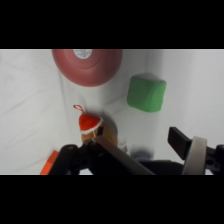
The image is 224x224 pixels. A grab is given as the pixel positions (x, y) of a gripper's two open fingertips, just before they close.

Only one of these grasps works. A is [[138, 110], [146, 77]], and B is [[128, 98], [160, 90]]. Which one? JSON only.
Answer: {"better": "A", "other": "slips"}

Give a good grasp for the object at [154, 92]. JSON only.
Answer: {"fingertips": [[140, 110], [148, 77]]}

